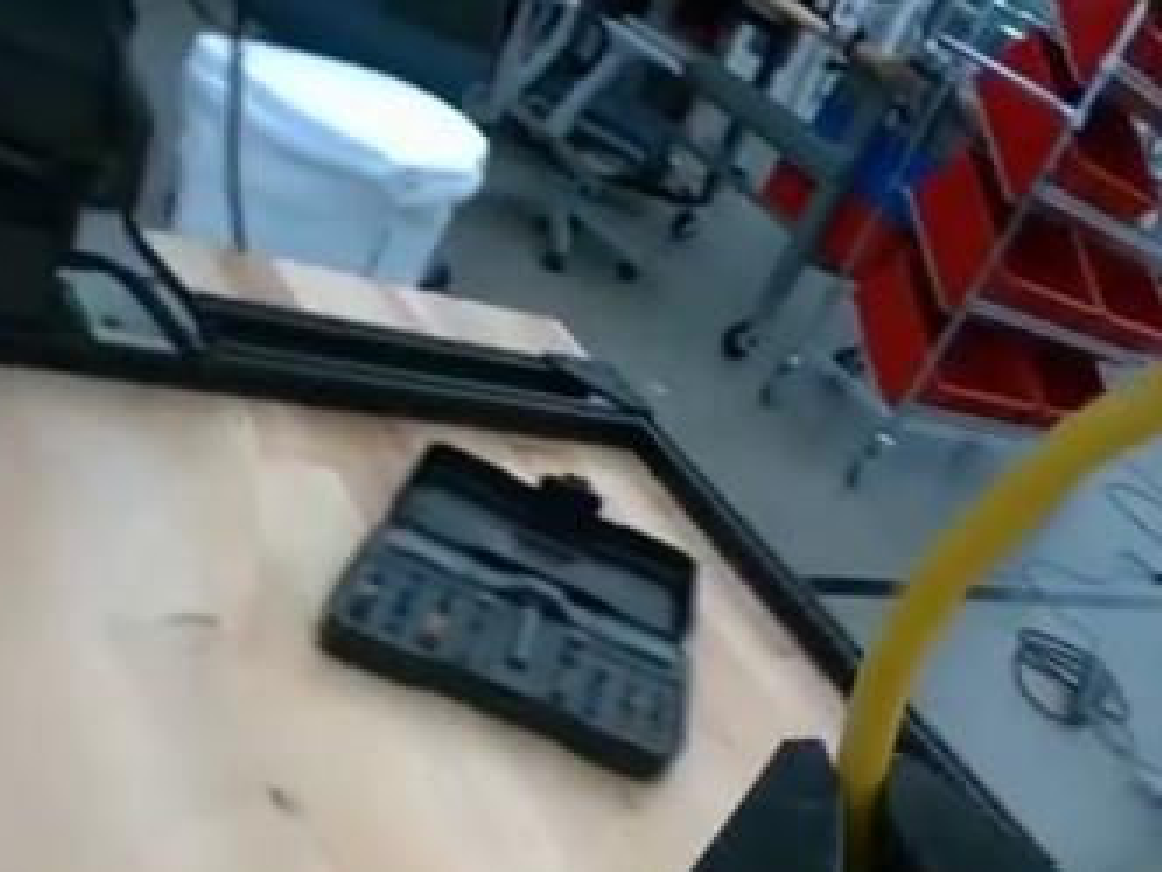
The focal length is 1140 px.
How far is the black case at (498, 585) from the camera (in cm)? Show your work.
Real span ≈ 15.1 cm
Edge pixels: (372, 535), (684, 659)
Span in the image = √((684 − 372)² + (659 − 535)²) = 336 px
Depth = focal length × real span ÷ span in the image = 1140 × 15.1 ÷ 336 = 51.2 cm
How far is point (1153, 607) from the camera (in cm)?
355.3
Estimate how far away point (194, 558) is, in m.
0.46
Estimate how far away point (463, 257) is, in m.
3.15
